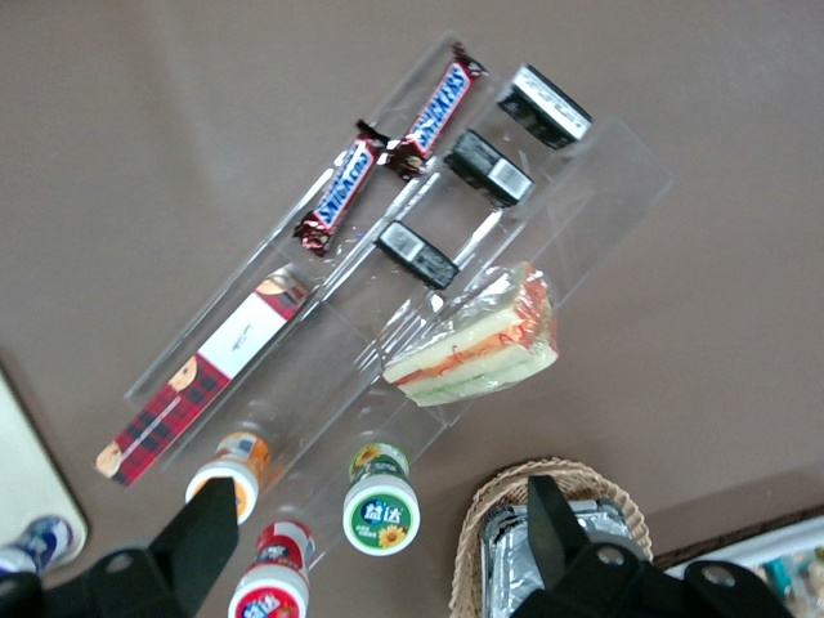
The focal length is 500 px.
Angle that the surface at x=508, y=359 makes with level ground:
45 degrees
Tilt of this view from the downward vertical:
9 degrees
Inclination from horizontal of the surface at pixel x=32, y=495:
1 degree
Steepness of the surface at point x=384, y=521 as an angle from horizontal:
2 degrees
